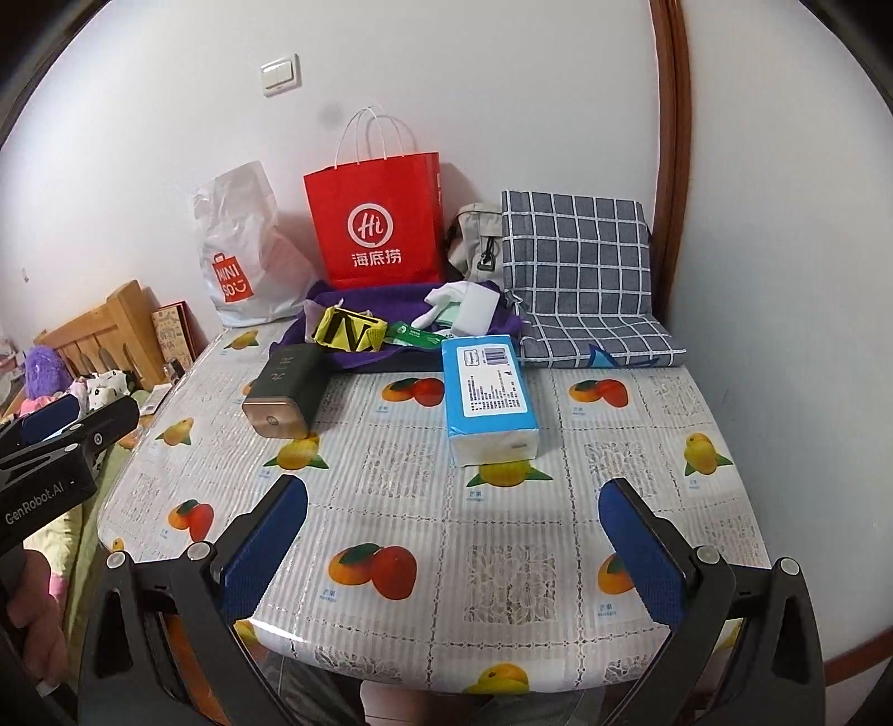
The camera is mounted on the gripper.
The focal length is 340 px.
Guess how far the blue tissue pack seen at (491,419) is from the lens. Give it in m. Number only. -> 0.333
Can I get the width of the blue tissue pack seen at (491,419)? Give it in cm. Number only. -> 8.7
